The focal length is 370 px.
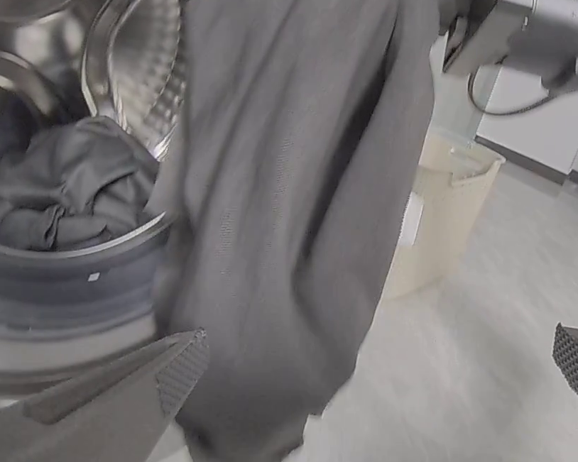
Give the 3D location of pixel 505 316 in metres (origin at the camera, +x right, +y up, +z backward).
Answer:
(0.539, -0.243, -0.851)

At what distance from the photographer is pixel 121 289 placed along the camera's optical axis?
12.47 inches

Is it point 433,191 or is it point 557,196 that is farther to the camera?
point 557,196

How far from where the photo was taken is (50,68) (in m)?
0.39

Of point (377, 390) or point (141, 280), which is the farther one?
point (377, 390)

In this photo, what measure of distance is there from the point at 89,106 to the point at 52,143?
0.342 ft

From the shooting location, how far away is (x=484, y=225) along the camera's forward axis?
1.28 m

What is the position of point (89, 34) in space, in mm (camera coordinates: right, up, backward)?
(-254, 222, -391)

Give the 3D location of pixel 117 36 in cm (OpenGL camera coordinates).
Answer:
(-23.4, 23.7, -42.6)

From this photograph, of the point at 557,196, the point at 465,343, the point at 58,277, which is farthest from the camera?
the point at 557,196

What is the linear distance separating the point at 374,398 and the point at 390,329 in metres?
0.19

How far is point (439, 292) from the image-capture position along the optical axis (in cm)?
90.9

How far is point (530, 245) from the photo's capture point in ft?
3.95

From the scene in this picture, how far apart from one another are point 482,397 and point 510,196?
1.30 m

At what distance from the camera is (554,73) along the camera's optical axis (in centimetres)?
14.1

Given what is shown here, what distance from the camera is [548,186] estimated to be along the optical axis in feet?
6.17

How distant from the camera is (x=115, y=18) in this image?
0.41 meters

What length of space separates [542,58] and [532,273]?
44.75 inches

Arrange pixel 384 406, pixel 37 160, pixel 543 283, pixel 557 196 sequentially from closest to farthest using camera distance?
pixel 37 160, pixel 384 406, pixel 543 283, pixel 557 196

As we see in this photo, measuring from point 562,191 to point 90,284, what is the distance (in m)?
2.39

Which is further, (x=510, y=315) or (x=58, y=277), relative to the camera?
(x=510, y=315)

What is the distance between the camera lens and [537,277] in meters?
1.02

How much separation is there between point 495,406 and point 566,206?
1573 millimetres
